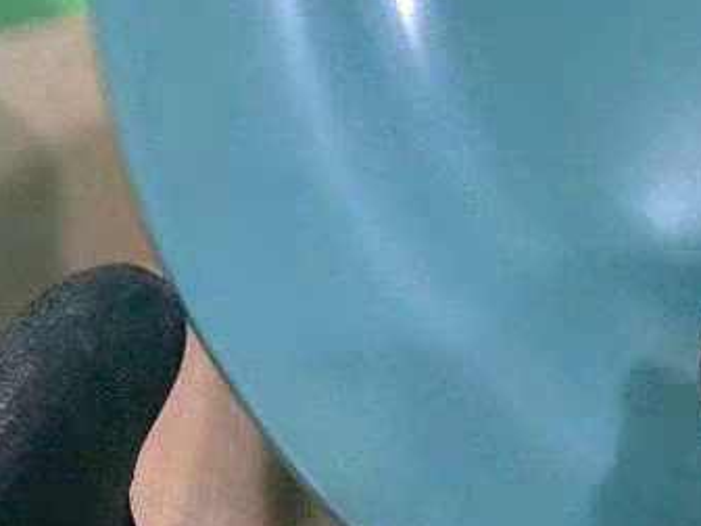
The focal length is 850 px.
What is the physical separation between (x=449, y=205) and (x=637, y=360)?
3.3 centimetres

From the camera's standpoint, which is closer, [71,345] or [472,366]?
[71,345]

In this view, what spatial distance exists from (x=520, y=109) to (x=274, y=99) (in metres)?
0.035

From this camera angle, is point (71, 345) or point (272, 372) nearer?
point (71, 345)

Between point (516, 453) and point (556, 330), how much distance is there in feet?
0.059

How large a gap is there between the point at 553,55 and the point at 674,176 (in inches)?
0.95

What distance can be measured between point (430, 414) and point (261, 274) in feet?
0.092

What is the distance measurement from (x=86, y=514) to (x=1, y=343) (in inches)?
0.69

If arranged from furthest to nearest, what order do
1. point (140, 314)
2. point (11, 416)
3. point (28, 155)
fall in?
point (28, 155), point (140, 314), point (11, 416)

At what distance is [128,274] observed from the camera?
95 mm

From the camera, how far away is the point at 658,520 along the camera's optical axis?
3.76 inches

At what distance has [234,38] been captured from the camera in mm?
122

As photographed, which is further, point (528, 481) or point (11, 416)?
point (528, 481)

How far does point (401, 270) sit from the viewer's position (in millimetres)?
115

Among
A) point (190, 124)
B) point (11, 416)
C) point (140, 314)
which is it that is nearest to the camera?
point (11, 416)

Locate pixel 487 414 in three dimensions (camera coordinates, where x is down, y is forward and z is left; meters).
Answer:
(0.019, 0.106, -0.017)

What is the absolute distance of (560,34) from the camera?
0.119 m

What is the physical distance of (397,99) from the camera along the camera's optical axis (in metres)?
0.123

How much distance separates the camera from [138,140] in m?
0.115

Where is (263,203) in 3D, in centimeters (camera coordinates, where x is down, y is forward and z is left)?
(-0.8, 11.5, 1.2)

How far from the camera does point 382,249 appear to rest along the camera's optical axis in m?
0.116

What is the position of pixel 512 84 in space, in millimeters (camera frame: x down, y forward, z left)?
(-26, 121, -23)

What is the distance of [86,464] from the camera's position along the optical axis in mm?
76
